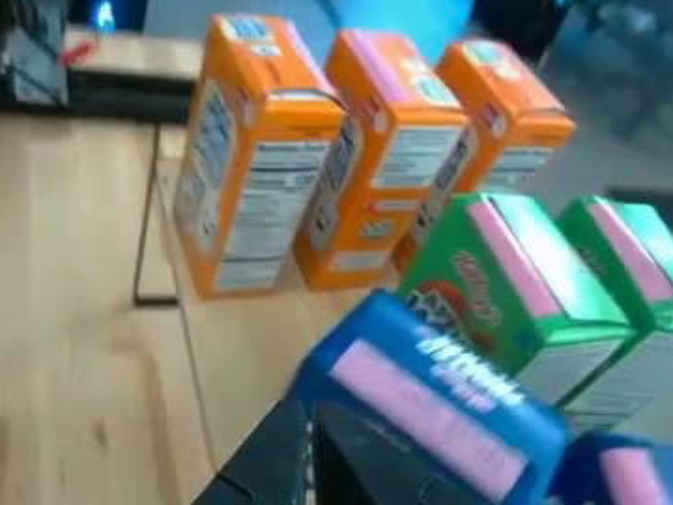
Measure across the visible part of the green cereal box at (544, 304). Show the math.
Physical size ≈ 8.1 cm
Endpoints: (434, 228), (614, 352)
Size in the image = √((614 - 434)² + (352 - 228)²) = 219 px
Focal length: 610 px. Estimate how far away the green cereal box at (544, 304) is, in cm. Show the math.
Depth = focal length · physical size / size in the image = 610 · 8.1 / 219 = 22.6 cm
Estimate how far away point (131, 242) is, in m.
0.548
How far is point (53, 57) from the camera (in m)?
0.628
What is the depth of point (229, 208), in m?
0.283
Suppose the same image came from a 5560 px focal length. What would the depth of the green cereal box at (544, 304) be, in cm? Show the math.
Depth = focal length · physical size / size in the image = 5560 · 8.1 / 219 = 205.6 cm
